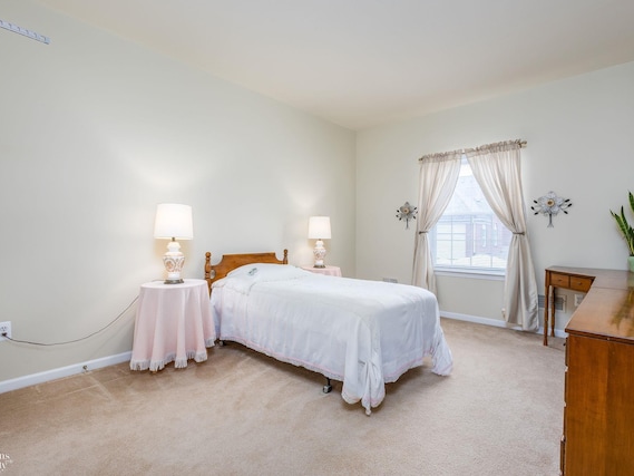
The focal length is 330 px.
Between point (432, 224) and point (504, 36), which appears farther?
point (432, 224)

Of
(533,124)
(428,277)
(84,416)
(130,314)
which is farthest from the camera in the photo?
(428,277)

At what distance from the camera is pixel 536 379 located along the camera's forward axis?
7.75 ft

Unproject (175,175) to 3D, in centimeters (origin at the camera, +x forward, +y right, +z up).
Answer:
(315, -131, 58)

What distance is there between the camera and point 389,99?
12.8 ft

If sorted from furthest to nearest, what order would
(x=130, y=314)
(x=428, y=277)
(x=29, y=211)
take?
(x=428, y=277)
(x=130, y=314)
(x=29, y=211)

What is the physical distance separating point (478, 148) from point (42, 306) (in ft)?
14.4

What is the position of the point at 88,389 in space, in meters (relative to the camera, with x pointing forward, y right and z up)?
(2.32, -1.54, -1.03)

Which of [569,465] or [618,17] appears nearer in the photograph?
[569,465]

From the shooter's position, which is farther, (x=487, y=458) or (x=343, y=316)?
(x=343, y=316)

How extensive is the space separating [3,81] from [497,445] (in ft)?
12.2

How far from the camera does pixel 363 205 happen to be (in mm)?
5032

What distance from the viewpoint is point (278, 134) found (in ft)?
13.2

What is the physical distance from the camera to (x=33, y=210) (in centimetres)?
242

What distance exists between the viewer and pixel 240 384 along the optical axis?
2.36m

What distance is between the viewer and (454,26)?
2.49 meters

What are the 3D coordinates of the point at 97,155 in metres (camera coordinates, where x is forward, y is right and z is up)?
(2.69, -1.72, 0.65)

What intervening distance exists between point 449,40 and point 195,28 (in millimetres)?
2037

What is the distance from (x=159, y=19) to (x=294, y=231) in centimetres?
246

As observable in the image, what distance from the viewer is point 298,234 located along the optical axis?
168 inches

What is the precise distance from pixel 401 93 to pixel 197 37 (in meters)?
2.15

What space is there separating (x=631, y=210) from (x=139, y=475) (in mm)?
4189

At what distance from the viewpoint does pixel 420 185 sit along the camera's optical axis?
4.32 metres
